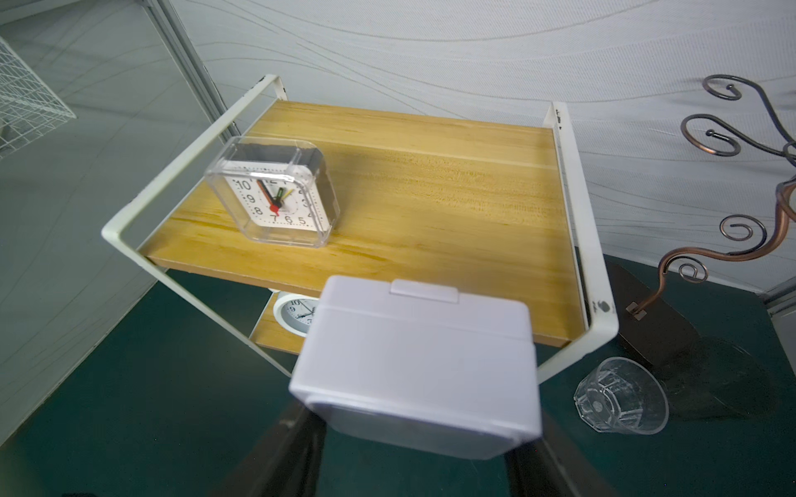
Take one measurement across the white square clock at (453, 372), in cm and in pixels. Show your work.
True span ≈ 6.1 cm
Edges: (304, 342), (538, 389)
Span in the image = √((538 - 304)² + (389 - 342)²) = 239 px
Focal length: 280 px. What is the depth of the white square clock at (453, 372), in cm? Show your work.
Depth = focal length × true span / span in the image = 280 × 6.1 / 239 = 7.1 cm
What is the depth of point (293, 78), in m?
0.533
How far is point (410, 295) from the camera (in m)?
0.082
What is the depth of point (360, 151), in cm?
25.0
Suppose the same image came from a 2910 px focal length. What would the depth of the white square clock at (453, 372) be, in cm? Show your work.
Depth = focal length × true span / span in the image = 2910 × 6.1 / 239 = 74.3 cm
